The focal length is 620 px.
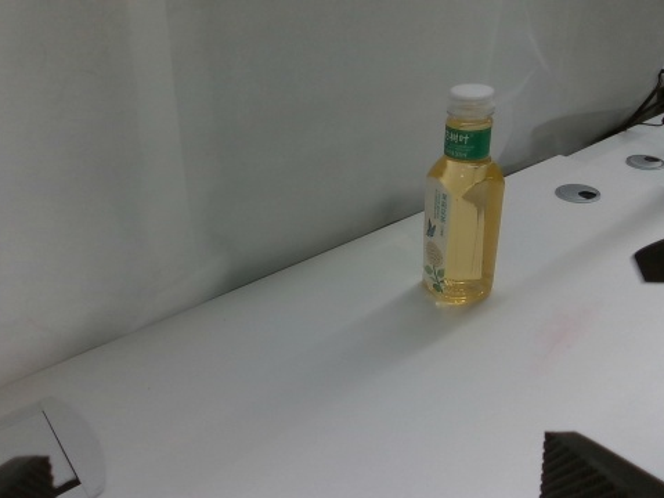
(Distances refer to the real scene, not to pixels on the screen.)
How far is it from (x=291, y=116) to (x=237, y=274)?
166 millimetres

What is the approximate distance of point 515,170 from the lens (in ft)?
2.979

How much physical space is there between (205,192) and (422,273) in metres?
0.209

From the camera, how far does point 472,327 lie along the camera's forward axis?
0.513 metres

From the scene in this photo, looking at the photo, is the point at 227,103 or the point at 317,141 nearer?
the point at 227,103

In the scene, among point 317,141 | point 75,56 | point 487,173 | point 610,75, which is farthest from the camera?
point 610,75

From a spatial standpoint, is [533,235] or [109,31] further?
[533,235]

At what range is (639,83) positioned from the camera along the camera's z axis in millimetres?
1060

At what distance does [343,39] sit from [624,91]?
0.650 meters

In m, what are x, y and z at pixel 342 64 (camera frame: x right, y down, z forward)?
(0.010, -0.178, 0.604)

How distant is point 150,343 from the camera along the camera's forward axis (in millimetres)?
525

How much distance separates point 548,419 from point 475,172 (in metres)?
0.200

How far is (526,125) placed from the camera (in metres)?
0.879

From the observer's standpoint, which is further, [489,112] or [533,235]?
[533,235]

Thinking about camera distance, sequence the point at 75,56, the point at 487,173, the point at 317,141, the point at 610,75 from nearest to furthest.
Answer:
the point at 75,56 < the point at 487,173 < the point at 317,141 < the point at 610,75

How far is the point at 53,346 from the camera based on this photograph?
1.734ft

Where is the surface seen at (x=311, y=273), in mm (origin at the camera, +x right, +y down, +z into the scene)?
(-19, 23, 581)

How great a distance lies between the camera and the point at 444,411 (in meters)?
0.445

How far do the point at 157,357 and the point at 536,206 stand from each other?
0.438 meters

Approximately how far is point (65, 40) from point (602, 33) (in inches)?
30.48

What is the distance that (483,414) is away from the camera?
441 mm

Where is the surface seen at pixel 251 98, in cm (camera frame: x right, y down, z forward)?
(-7.1, -13.2, 55.0)

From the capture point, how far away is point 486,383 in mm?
463
